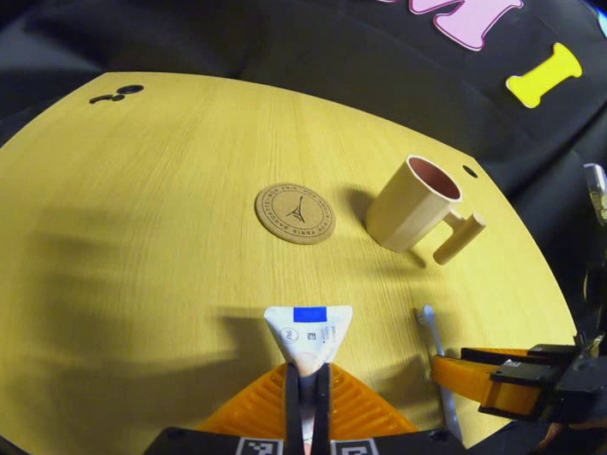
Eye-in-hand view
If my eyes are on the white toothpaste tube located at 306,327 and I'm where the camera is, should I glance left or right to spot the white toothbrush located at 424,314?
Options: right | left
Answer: right
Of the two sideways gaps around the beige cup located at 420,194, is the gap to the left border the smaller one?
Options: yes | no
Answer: no
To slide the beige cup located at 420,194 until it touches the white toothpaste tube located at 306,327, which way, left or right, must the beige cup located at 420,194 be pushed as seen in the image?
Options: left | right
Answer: left
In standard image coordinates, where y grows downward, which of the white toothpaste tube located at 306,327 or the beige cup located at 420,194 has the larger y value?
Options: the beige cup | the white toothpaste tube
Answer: the white toothpaste tube
